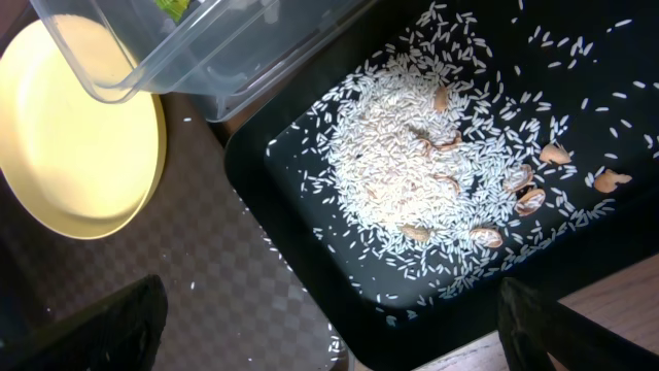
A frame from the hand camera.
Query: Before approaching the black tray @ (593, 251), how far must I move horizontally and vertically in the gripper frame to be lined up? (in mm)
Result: right: 150 mm / down: 41 mm
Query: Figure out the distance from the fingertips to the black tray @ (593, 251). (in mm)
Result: 177 mm
